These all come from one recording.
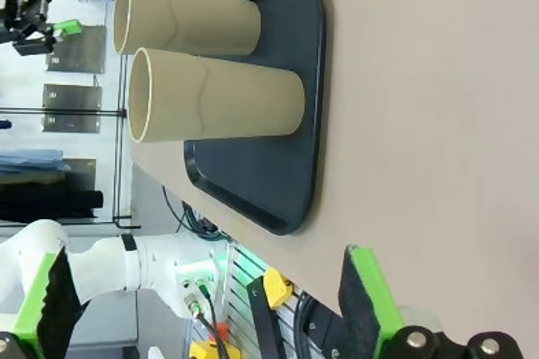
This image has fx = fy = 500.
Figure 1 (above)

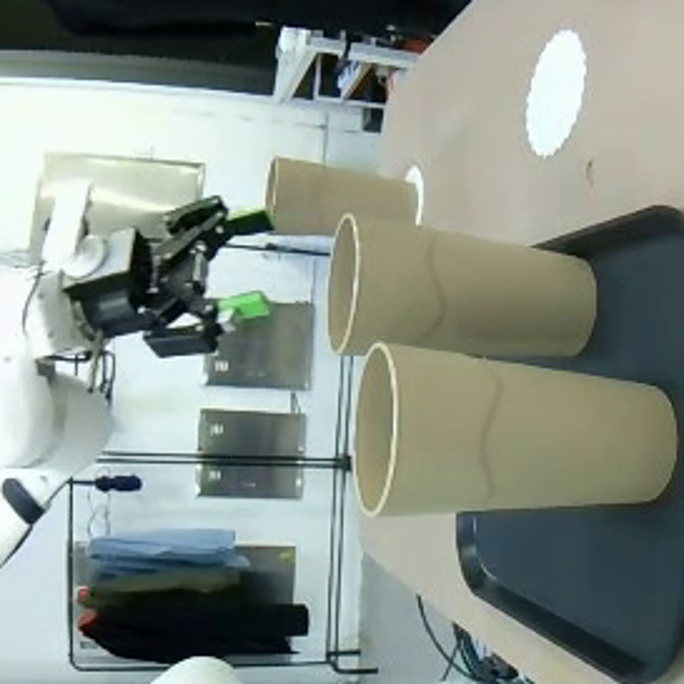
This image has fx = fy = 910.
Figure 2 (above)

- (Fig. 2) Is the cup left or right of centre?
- Right.
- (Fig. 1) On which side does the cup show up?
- Left.
